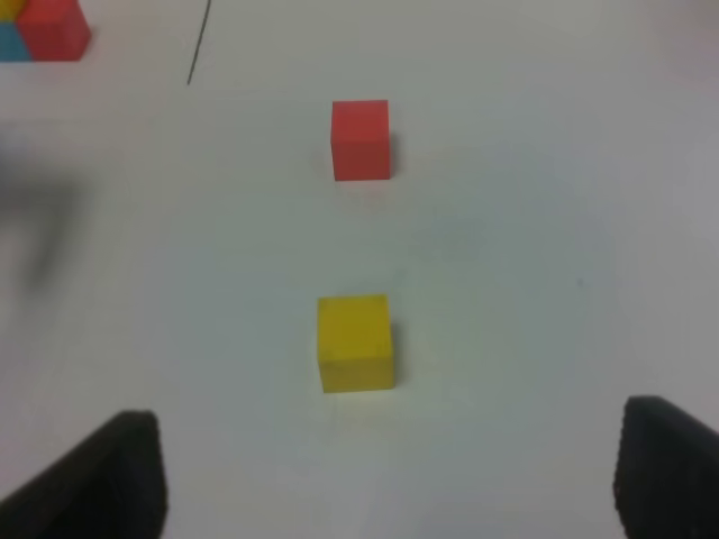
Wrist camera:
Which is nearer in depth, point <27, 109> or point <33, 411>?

point <33, 411>

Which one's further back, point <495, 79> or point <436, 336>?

point <495, 79>

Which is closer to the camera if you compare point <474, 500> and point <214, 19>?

point <474, 500>

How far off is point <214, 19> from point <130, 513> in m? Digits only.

0.608

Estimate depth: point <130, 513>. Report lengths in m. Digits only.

0.096

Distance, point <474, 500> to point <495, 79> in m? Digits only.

0.352

